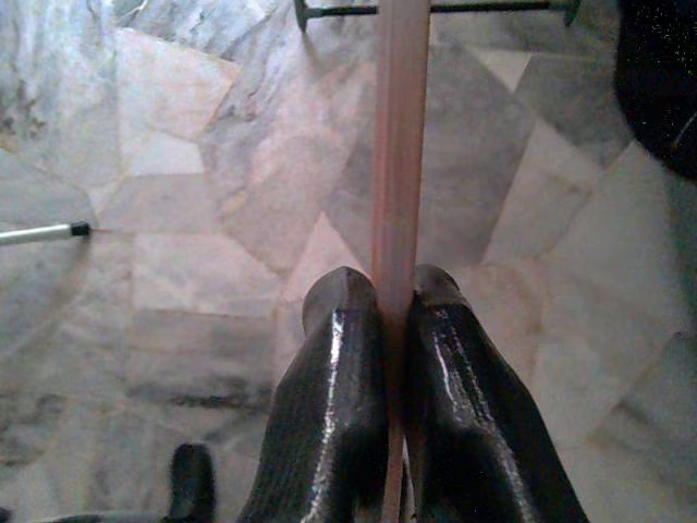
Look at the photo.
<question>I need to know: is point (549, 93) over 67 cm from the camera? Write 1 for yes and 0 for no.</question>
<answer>1</answer>
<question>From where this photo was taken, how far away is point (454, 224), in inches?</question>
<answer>31.7</answer>
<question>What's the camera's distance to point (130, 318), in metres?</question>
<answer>0.799</answer>
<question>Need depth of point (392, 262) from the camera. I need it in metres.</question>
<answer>0.078</answer>
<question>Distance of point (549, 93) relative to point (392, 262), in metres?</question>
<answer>0.945</answer>
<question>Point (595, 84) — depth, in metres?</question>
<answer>0.875</answer>
